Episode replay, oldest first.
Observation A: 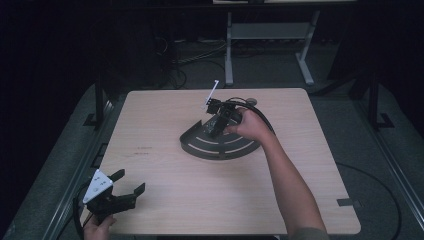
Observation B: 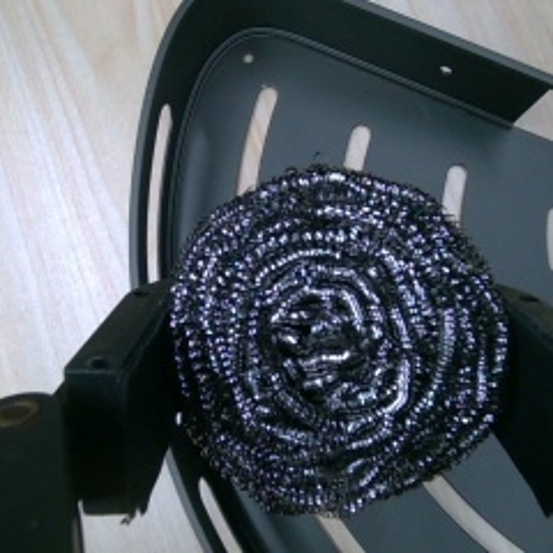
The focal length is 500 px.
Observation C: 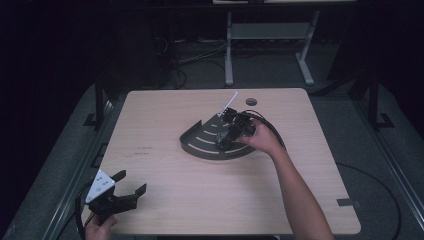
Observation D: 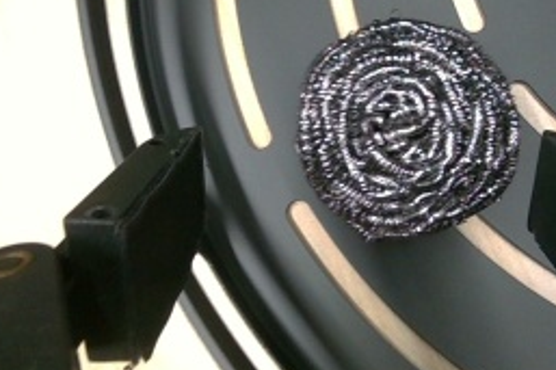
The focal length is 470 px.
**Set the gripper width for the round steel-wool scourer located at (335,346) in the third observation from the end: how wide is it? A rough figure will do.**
The round steel-wool scourer located at (335,346) in the third observation from the end: about 47 mm.

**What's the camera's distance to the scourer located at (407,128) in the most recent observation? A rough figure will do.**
The scourer located at (407,128) in the most recent observation sits about 117 mm away.

